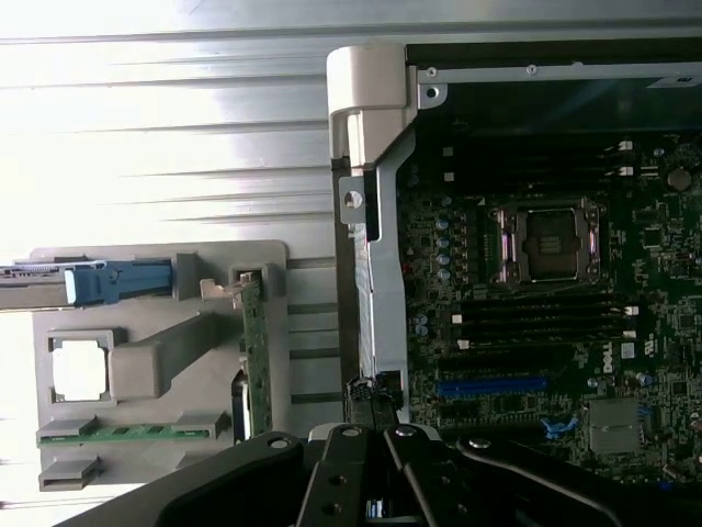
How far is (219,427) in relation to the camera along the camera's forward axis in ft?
1.200

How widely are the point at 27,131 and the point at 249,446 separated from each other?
406mm

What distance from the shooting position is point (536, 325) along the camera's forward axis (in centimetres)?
36.4

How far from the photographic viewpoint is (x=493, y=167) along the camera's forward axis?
0.358 meters

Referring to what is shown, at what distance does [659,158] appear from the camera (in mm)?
365

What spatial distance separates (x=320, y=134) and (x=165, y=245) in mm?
166

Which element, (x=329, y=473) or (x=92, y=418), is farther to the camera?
(x=92, y=418)

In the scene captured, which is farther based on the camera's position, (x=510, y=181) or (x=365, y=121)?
(x=510, y=181)

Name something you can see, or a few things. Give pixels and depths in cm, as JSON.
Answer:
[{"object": "motherboard", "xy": [548, 328], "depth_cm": 36.5}, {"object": "holder", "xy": [154, 356], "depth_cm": 23.3}, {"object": "gpu", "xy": [256, 351], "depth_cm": 31.6}]

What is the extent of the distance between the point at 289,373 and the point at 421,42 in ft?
1.016

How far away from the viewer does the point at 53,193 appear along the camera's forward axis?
1.220 ft

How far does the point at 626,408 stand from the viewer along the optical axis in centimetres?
36.8

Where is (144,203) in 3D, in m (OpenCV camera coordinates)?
(-0.179, -0.056, 0.374)

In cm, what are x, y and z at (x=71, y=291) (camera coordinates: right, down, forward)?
(-13.7, 1.1, 21.0)

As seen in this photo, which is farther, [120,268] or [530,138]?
[530,138]

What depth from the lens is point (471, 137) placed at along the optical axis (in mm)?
351

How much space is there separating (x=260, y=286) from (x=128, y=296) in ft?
0.310

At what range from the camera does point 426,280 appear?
1.187ft
